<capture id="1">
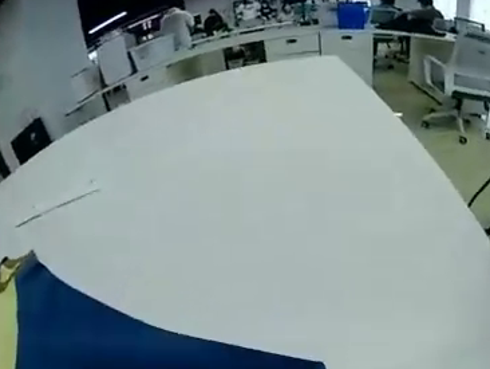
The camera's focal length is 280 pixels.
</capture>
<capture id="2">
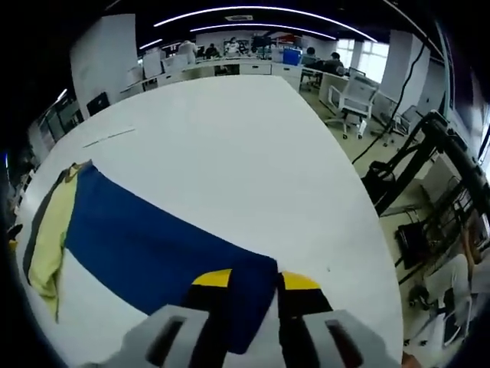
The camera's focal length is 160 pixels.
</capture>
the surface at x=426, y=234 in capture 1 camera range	18.7cm.
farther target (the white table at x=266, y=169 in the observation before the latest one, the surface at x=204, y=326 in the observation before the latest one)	The white table at x=266, y=169 in the observation before the latest one.
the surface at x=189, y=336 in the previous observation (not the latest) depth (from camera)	16.9cm.
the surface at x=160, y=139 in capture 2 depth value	26.8cm.
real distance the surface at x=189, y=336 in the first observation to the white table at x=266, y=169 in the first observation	19.8cm.
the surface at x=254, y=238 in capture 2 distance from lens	15.1cm.
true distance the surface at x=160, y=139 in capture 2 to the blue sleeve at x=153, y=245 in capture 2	22.8cm.
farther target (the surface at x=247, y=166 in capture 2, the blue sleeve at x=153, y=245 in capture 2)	The surface at x=247, y=166 in capture 2.
